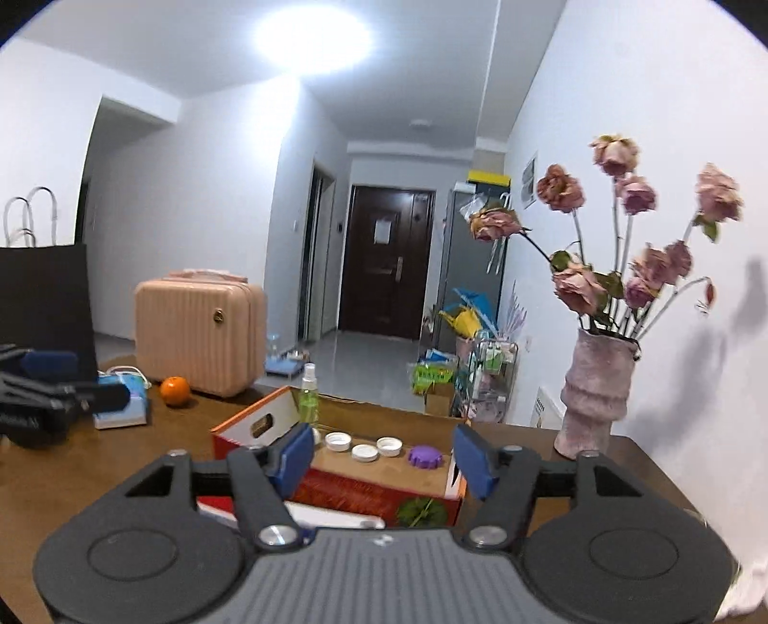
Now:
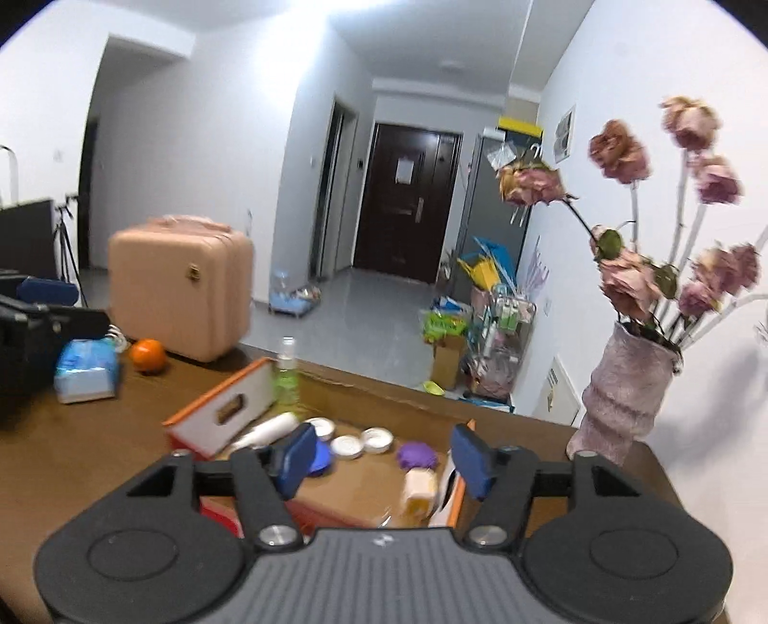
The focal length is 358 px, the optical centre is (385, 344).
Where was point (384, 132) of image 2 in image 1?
[361, 194]
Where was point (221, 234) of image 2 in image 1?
[239, 284]
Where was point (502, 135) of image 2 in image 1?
[472, 187]
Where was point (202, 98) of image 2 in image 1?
[189, 165]
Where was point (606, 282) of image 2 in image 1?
[558, 287]
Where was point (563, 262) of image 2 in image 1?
[538, 300]
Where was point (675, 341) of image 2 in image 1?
[630, 334]
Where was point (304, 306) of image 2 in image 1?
[295, 366]
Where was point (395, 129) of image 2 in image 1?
[372, 191]
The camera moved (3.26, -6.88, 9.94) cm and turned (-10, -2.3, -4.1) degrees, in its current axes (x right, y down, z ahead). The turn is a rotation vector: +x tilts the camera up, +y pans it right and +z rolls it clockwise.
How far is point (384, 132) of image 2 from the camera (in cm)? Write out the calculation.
In image 1: (361, 194)
Lens distortion: too large to triangulate
Depth ≈ 422.6 cm
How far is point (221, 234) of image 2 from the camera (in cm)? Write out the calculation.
In image 1: (239, 284)
Lens distortion: too large to triangulate
Depth ≈ 56.8 cm
